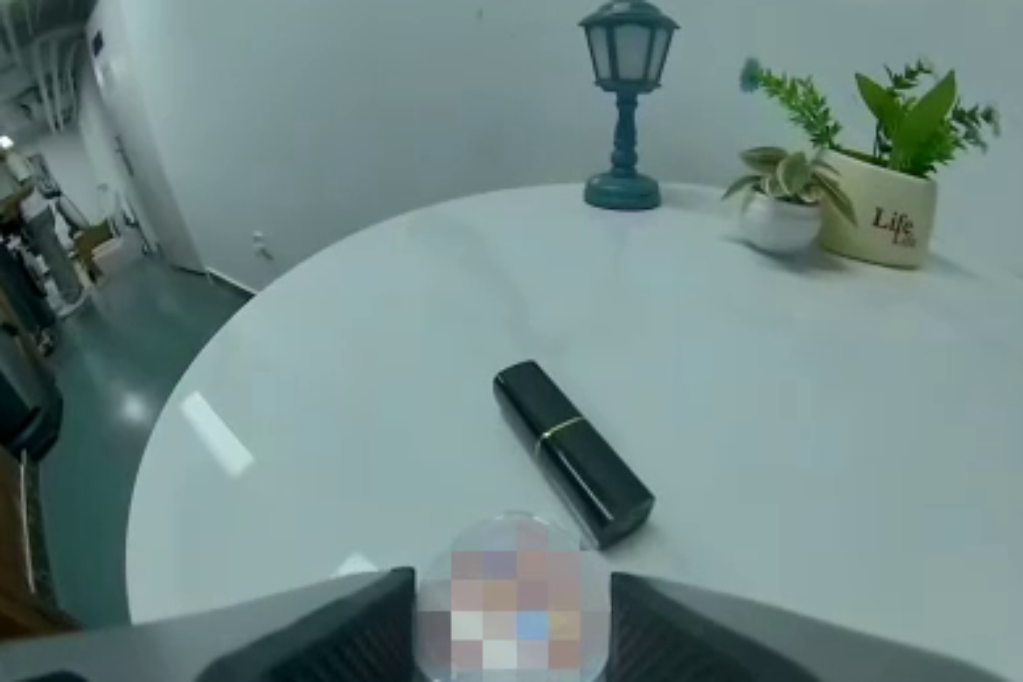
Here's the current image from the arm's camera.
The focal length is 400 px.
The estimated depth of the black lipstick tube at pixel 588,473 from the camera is 12.0 centimetres.
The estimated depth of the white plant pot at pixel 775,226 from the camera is 24.8 centimetres.
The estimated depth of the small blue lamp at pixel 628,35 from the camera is 25.1 centimetres.
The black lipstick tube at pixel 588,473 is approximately 2.2 centimetres in width.
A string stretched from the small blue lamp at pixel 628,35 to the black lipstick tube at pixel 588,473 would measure 34.0 centimetres.
